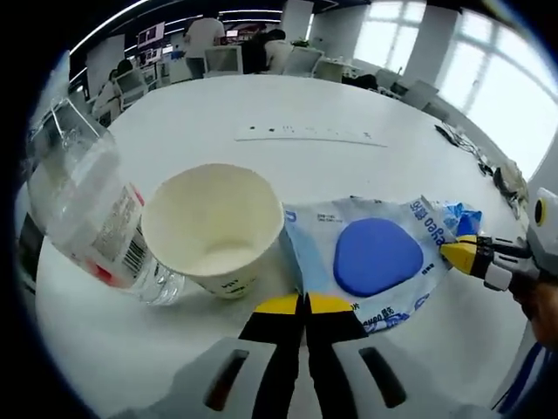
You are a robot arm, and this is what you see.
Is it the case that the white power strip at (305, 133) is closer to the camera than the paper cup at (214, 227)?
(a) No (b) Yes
a
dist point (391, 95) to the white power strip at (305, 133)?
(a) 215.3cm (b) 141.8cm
a
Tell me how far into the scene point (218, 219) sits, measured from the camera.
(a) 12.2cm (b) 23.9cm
a
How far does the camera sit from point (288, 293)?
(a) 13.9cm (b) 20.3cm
a
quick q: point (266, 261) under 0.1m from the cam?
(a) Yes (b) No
b
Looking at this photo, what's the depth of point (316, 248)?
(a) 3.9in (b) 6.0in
b
